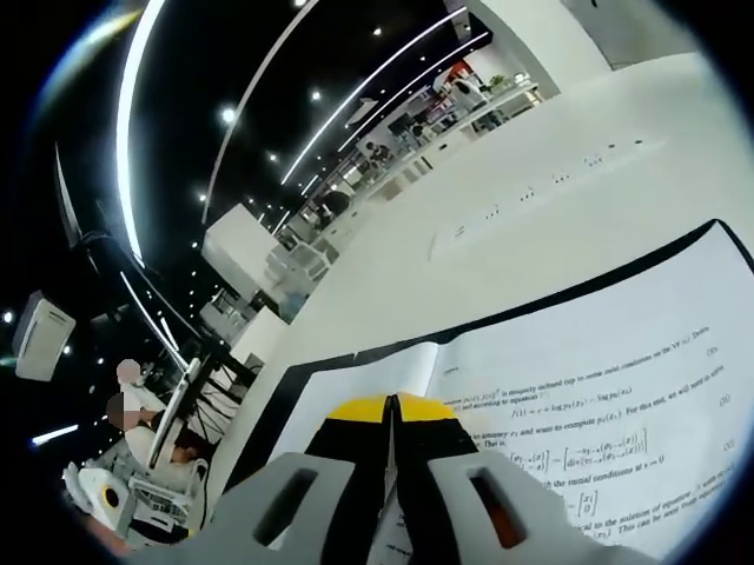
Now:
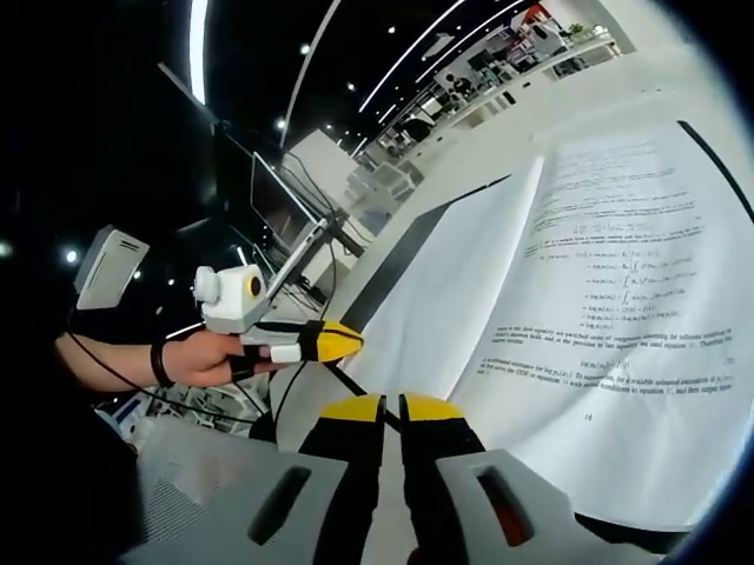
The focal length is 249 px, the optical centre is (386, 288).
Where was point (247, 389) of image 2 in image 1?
[184, 492]
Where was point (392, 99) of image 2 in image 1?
[315, 170]
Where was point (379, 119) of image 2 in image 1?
[302, 191]
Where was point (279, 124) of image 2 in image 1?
[201, 198]
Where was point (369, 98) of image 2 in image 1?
[291, 169]
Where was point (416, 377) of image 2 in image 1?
out of view
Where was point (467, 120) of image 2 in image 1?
[383, 191]
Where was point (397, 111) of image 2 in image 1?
[320, 182]
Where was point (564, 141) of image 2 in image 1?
[495, 274]
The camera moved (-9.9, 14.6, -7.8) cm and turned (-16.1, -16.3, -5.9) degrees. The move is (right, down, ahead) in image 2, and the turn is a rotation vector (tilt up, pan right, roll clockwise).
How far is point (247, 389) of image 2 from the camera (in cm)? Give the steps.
Same point in image 1: (184, 492)
Lens distortion: too large to triangulate
Estimated depth ≈ 130.1 cm
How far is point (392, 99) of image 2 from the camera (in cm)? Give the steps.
Same point in image 1: (315, 170)
Lens distortion: too large to triangulate
Estimated depth ≈ 411.6 cm
